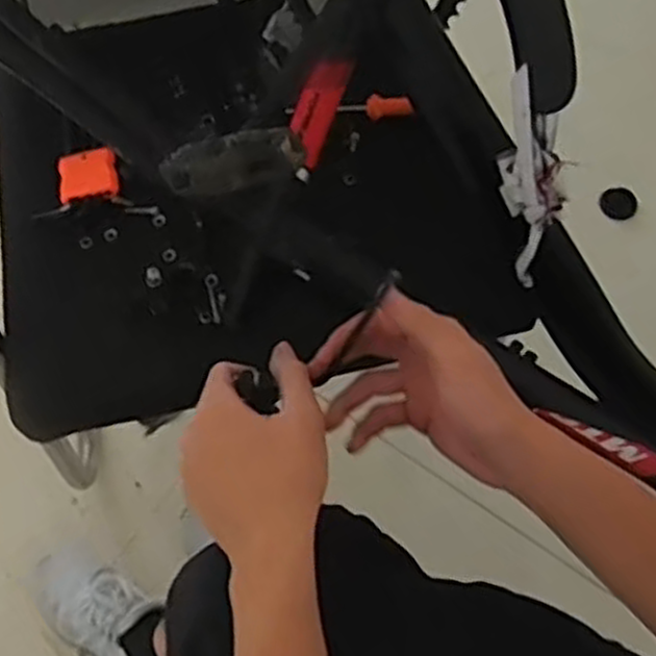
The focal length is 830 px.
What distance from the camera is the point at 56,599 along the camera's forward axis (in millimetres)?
922

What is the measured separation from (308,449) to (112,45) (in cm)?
49.7

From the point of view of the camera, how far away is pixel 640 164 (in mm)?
1384

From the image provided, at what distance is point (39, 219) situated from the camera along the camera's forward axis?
730mm

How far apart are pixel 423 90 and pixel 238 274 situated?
0.222 metres

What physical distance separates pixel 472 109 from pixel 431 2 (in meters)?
0.111

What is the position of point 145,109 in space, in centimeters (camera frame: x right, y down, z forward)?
(-17.5, -20.8, 75.9)

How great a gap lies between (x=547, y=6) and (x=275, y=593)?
47.6 cm

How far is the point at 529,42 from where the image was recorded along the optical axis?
65.9 centimetres

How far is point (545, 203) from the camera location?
625 mm

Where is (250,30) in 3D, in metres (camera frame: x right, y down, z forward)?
(-0.081, -0.306, 0.822)

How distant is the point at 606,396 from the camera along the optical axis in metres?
0.754

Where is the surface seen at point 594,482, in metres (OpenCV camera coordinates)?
(0.142, 0.082, 0.467)

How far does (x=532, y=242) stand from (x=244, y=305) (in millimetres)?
252

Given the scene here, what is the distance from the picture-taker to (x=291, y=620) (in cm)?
43.2

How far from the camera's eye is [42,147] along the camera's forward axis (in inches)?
30.91

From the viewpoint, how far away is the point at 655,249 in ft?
4.169

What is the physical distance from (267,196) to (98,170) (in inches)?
6.73
